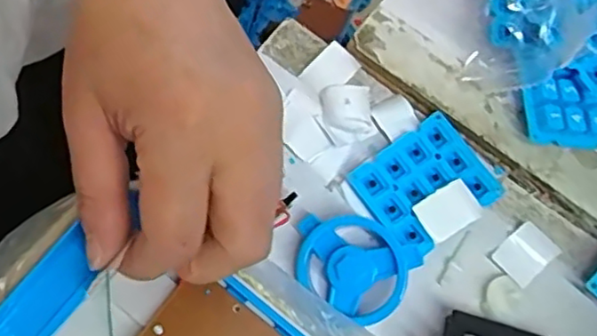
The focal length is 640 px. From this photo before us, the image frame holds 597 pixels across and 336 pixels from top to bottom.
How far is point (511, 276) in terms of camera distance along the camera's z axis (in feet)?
1.034

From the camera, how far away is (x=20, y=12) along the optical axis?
0.873 feet

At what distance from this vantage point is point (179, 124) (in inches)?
7.99

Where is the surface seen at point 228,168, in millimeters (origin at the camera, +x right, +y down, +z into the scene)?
(-24, 0, 217)

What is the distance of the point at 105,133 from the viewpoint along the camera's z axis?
0.740 ft

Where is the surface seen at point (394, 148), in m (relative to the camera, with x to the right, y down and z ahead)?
(0.046, -0.010, 0.323)

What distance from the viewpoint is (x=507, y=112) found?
0.335 meters

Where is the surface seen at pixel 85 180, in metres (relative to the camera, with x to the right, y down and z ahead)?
(-0.078, 0.004, 0.228)

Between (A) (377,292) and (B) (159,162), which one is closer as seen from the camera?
(B) (159,162)

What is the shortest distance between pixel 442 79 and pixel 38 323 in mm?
223

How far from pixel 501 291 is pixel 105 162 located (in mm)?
192

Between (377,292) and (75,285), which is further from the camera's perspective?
(377,292)

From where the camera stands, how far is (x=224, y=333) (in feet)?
0.841

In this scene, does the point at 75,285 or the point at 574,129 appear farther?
the point at 574,129

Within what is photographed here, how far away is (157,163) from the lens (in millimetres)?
205

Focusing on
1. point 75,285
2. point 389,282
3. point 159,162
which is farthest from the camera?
point 389,282

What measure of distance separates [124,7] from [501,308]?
0.215 meters

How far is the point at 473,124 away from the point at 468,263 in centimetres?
6.7

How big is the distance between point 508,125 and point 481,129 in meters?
0.015

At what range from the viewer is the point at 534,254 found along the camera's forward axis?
31.5cm

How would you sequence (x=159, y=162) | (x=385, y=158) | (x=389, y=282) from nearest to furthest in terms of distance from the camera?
(x=159, y=162) < (x=389, y=282) < (x=385, y=158)

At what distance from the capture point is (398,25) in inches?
13.28

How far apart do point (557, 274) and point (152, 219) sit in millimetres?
207
